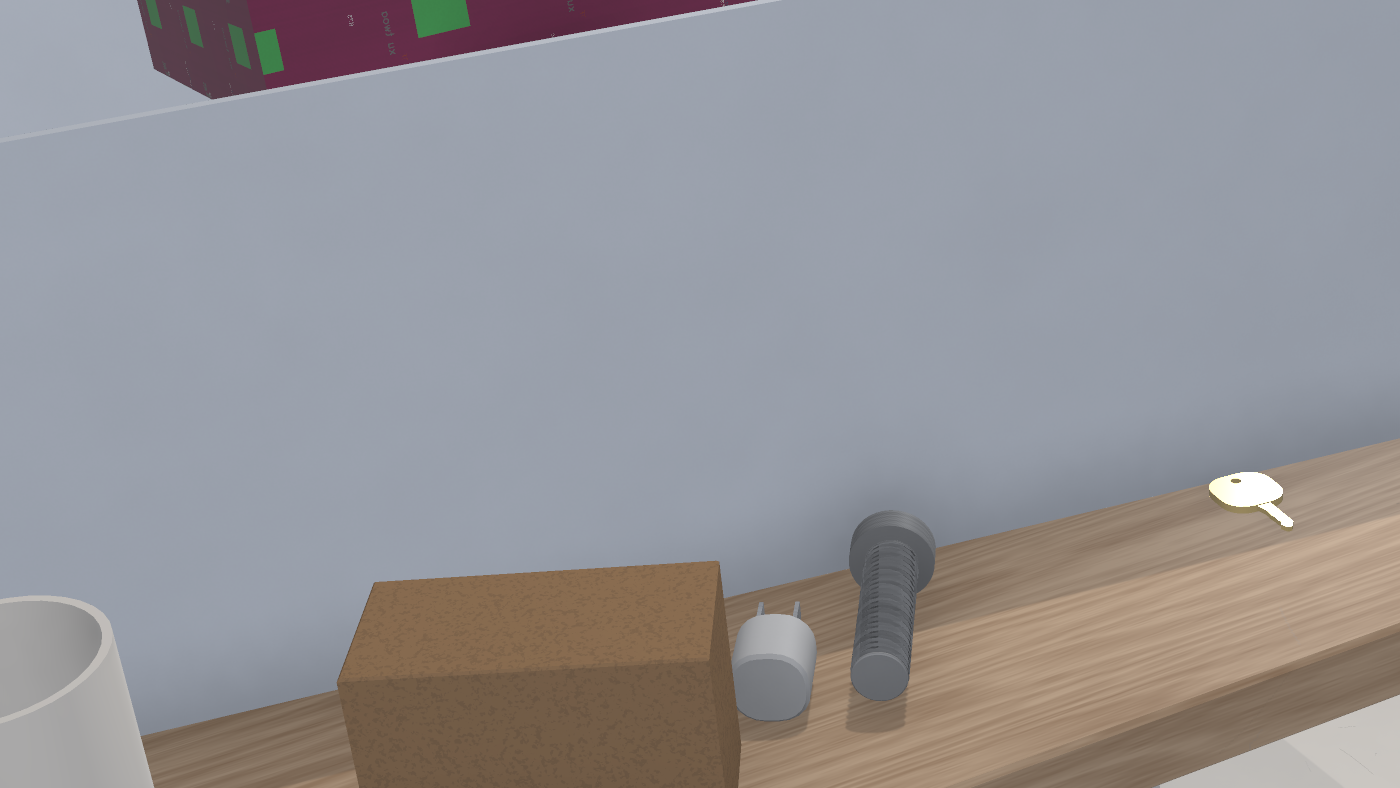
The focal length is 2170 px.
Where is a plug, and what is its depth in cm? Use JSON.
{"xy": [774, 666], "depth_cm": 72.0}
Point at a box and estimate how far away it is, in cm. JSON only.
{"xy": [545, 681], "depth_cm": 64.5}
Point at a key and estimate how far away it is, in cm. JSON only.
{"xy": [1250, 496], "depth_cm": 82.5}
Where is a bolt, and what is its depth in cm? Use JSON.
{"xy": [887, 598], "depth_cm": 74.7}
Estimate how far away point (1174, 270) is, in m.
0.801
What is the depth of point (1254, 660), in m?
0.733
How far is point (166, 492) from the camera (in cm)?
73.1
